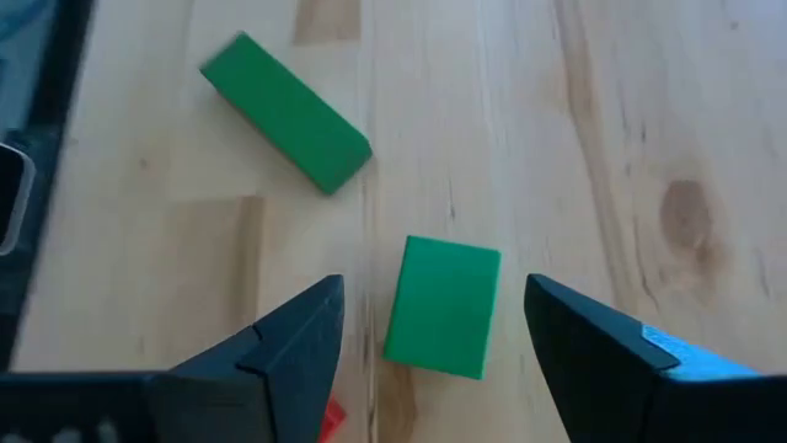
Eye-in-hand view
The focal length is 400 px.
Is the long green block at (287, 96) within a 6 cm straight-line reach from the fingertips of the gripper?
No

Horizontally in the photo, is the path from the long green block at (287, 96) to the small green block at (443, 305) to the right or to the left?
right

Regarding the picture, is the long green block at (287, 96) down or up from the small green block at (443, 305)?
up

